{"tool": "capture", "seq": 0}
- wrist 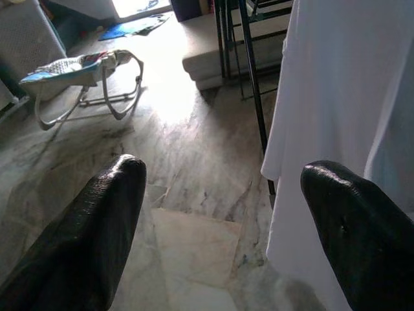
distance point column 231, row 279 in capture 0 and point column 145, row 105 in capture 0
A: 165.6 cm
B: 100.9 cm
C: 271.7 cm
B
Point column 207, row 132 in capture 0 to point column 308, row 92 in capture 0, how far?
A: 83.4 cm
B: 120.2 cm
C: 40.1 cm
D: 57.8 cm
A
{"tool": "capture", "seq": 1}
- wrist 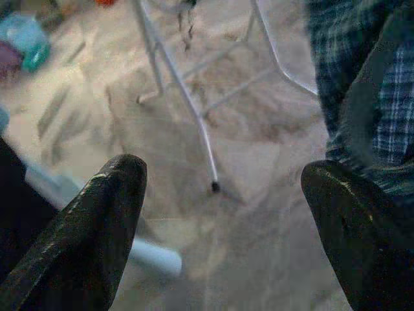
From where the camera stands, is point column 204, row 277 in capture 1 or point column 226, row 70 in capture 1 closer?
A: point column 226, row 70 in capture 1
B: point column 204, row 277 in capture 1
B
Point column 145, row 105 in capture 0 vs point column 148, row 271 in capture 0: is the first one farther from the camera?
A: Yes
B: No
A
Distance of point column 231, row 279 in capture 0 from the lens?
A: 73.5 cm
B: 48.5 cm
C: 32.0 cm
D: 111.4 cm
A
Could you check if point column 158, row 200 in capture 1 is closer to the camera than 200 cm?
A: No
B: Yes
B
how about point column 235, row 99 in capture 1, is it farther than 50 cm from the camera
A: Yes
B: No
A
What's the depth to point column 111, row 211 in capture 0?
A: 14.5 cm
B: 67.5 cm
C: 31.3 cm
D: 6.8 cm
D
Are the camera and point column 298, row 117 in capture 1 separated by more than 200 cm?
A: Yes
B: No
B
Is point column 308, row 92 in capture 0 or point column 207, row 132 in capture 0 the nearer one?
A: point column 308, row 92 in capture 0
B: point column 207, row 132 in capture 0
A
